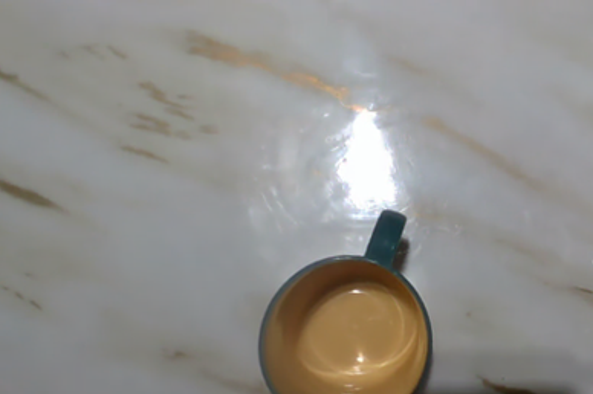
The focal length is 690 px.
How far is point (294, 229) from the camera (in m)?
0.428
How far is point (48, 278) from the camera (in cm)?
42.7
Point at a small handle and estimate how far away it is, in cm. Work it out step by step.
Pixel: (387, 234)
Edge pixels: (378, 264), (392, 210)
Apparent size = √((392 − 378)² + (264 − 210)²) = 56 px
Actual size ≈ 2.9 cm
Distance = focal length × actual size / apparent size = 690 × 2.9 / 56 = 35.7 cm
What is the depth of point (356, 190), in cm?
42.7
